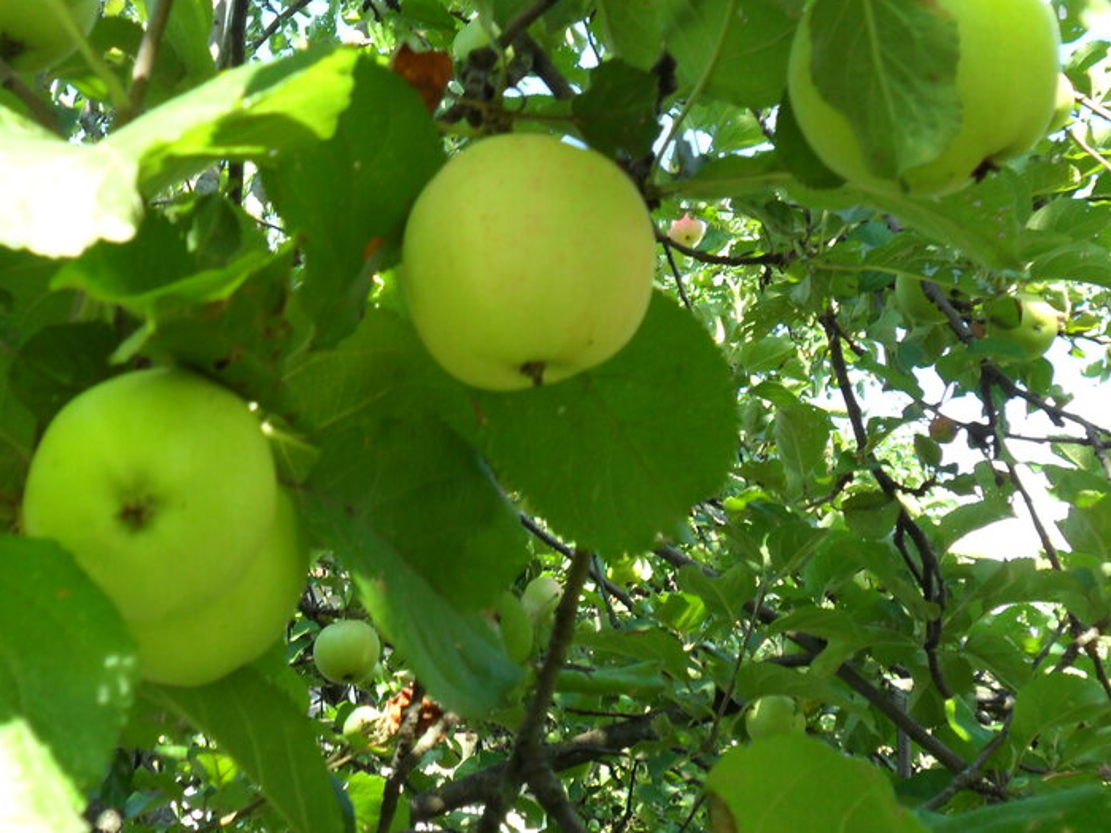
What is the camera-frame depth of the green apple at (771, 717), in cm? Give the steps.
Edge pixels: (744, 721), (806, 721)
True size across the line of sight ≈ 3.5 cm
Size in the image = 806 - 744 = 62 px
Focal length ≈ 1300 px
Distance from the camera = focal length × true size / size in the image = 1300 × 3.5 / 62 = 73.4 cm
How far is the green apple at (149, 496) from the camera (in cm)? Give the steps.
Edge pixels: (21, 499), (279, 499)
True size across the line of sight ≈ 5.2 cm
Size in the image = 279 - 21 = 258 px
Distance from the camera = focal length × true size / size in the image = 1300 × 5.2 / 258 = 26.2 cm
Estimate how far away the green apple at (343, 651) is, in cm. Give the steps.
Edge pixels: (312, 650), (382, 650)
True size across the line of sight ≈ 4.5 cm
Size in the image = 382 - 312 = 70 px
Distance from the camera = focal length × true size / size in the image = 1300 × 4.5 / 70 = 83.6 cm
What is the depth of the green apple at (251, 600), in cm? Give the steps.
Edge pixels: (144, 679), (302, 536)
True size across the line of sight ≈ 4.9 cm
Size in the image = √((302 - 144)² + (679 - 536)²) = 213 px
Distance from the camera = focal length × true size / size in the image = 1300 × 4.9 / 213 = 29.9 cm
